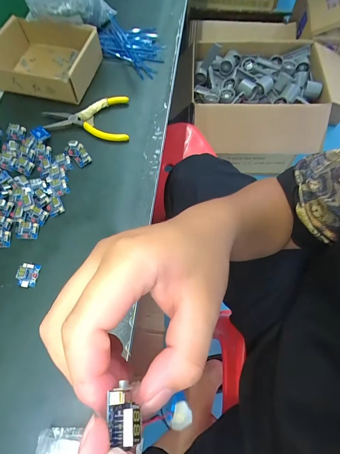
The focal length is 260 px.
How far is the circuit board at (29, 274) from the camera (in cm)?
34.6
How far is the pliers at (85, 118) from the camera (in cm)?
44.6
